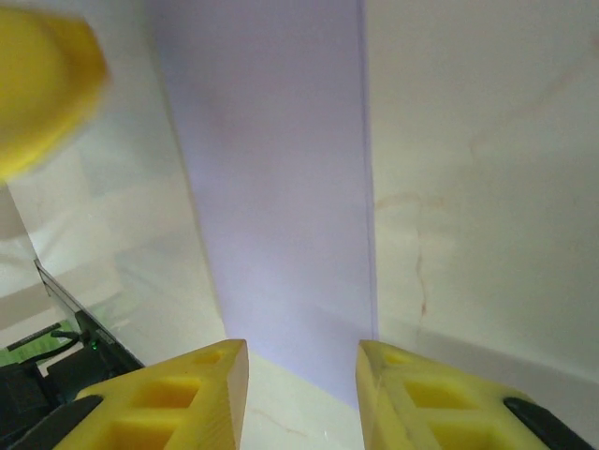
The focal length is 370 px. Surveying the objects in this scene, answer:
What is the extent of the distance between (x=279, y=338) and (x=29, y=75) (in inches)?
5.44

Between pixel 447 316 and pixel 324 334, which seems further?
pixel 324 334

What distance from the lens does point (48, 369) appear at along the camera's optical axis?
40.4cm

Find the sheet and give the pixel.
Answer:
(281, 187)

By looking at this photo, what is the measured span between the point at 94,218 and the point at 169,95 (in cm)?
19.5

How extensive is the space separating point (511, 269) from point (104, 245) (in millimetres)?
319

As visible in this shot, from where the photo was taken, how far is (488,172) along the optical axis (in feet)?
0.279

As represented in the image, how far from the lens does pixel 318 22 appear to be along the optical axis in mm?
101

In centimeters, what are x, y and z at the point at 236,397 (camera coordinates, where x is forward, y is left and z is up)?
(8.2, 1.4, -3.9)

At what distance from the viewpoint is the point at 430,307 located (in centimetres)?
10.9

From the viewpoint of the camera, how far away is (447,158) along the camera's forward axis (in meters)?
0.090

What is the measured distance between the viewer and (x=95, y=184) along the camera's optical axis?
27.6 cm

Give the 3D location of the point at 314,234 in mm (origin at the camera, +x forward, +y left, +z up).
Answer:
(132, -6, -3)

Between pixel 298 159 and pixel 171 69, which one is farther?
pixel 171 69

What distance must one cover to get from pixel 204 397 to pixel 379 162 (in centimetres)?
7.3

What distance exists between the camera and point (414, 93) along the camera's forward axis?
0.296 feet

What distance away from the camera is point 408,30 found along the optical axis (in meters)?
0.086

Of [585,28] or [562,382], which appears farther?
[562,382]
